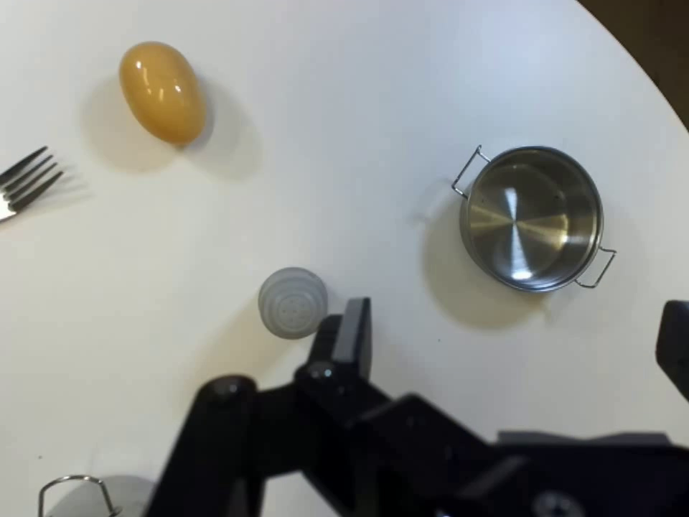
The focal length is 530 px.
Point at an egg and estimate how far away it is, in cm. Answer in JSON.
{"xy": [159, 83], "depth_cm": 30.1}
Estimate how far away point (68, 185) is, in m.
0.327
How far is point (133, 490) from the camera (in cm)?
31.6
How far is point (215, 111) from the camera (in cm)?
34.7
